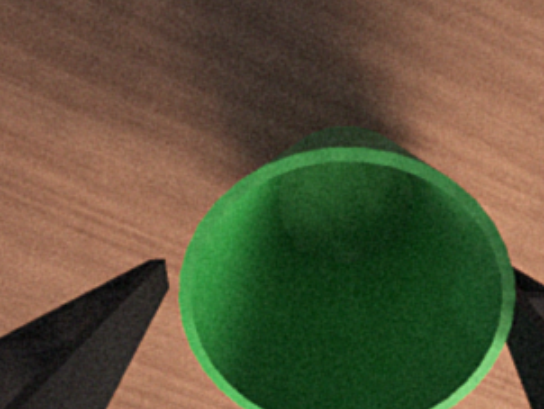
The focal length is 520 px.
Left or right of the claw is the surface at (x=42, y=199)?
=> Left
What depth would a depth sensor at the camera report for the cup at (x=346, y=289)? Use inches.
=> ~7.8 inches
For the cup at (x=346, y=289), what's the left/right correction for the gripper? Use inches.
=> 0.2 inches right
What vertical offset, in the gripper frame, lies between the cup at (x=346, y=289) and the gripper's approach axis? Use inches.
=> 1.0 inches down
